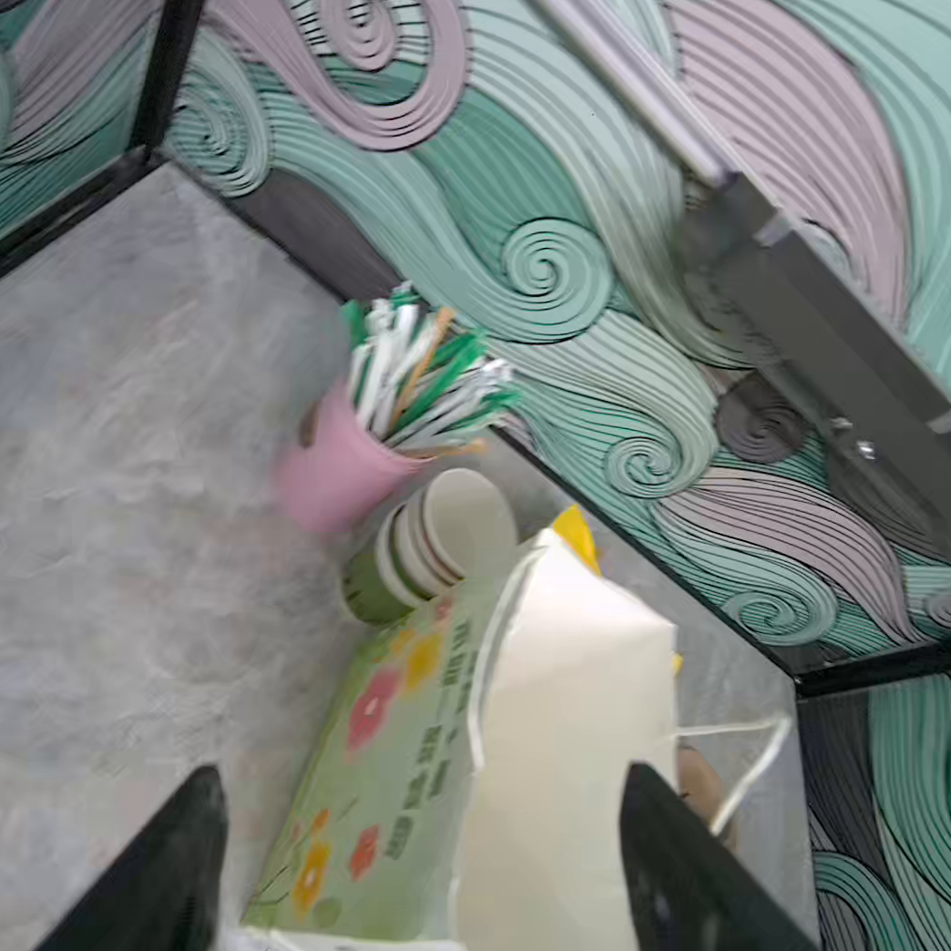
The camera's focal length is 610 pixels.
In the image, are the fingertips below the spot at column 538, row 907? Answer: no
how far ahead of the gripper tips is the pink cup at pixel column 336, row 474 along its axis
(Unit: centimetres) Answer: 38.6 centimetres
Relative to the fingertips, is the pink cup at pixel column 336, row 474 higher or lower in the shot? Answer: higher
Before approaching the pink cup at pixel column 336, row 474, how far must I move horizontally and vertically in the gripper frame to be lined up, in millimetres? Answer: left by 74 millimetres, then down by 174 millimetres
